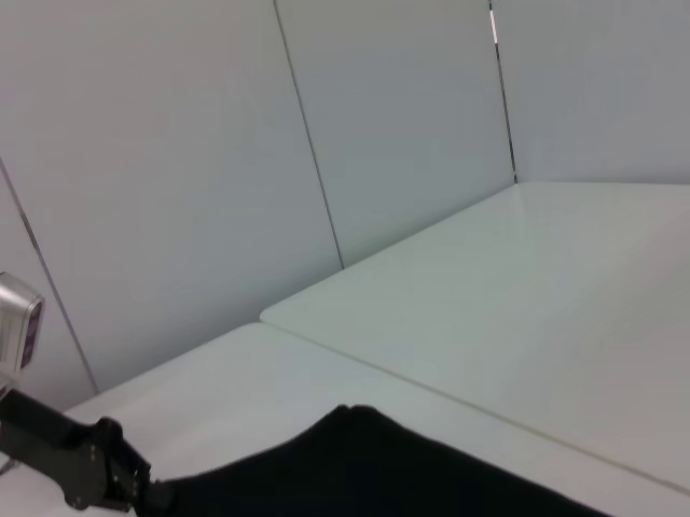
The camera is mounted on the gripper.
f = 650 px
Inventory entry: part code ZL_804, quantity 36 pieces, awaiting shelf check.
**Give me the depth of the point at (367, 470).**
50.8 centimetres.

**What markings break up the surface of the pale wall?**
Thin dark seams run down it, dividing it into panels.

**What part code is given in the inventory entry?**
The part code is ZL_804.

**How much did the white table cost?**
Can't tell from the photo.

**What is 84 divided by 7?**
84 divided by 7 is 12.

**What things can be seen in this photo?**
There are pale grey wall panels, white tabletops, a black shape at the bottom, and a black and silver device at the left edge.

